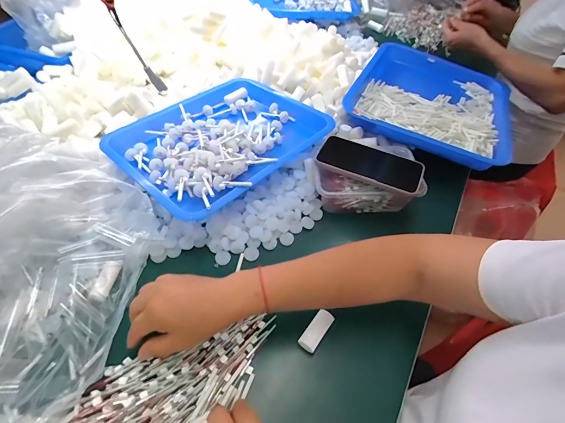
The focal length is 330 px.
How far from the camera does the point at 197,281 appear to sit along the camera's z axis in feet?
1.188

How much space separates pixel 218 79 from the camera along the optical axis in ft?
2.238

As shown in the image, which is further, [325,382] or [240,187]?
[240,187]

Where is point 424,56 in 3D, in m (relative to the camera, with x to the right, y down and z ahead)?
(0.352, -0.384, 0.814)

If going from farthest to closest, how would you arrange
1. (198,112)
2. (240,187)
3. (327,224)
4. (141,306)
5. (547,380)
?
(198,112) > (327,224) > (240,187) > (141,306) > (547,380)

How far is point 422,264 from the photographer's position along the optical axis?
1.109 ft

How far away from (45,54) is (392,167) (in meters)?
0.748

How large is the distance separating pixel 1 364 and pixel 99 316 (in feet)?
0.307

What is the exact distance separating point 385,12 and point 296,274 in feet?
3.615

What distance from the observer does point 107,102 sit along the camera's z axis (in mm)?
628

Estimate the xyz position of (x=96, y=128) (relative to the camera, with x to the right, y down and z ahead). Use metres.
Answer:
(-0.323, -0.145, 0.573)

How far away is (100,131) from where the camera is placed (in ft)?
1.896

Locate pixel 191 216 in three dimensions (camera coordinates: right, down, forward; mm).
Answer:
(-120, 6, 432)

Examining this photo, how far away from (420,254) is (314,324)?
0.153 meters

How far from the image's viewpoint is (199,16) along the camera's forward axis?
0.734m

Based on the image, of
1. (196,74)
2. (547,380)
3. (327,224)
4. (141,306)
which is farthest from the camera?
(196,74)

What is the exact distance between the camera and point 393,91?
2.274 feet

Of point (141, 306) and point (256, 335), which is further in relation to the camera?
point (256, 335)

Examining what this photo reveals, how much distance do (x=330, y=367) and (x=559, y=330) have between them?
0.800 feet

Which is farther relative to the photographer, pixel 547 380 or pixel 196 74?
pixel 196 74

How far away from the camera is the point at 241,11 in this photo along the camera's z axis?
31.49 inches

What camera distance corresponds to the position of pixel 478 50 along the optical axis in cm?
85.1

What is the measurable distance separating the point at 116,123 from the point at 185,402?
1.654ft
